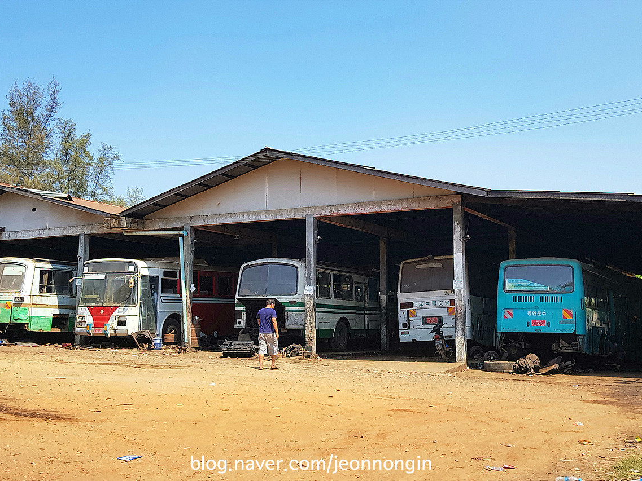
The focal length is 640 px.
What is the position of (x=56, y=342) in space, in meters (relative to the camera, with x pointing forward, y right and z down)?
(23.35, -9.63, 3.70)

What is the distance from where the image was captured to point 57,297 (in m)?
21.5

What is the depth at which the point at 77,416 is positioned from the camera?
7878 millimetres

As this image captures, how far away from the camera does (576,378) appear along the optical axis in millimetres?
14131

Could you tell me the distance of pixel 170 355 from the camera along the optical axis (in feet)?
58.5

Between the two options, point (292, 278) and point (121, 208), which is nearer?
point (292, 278)

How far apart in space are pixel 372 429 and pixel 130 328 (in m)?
13.0

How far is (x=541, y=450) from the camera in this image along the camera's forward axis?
6.60m

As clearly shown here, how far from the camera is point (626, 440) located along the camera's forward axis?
7.16 m

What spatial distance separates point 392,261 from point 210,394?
20892mm

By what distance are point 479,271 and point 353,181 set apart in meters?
4.85

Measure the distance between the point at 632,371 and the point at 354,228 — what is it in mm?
8571

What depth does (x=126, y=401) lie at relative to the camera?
30.2 feet

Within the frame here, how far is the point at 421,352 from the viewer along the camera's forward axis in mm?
22388

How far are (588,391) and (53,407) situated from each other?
8898 mm

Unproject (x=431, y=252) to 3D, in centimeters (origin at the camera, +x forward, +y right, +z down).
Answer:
(2687, 457, 52)

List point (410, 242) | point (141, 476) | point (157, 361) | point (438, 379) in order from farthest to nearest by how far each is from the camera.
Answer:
point (410, 242), point (157, 361), point (438, 379), point (141, 476)

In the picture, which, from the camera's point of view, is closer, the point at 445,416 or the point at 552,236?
the point at 445,416

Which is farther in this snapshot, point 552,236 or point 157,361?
point 552,236

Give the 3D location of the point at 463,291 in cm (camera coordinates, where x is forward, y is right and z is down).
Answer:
(1594, 352, 127)

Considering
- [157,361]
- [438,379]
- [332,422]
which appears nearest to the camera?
[332,422]

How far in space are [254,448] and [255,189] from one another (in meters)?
13.1

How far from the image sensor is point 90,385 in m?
10.8
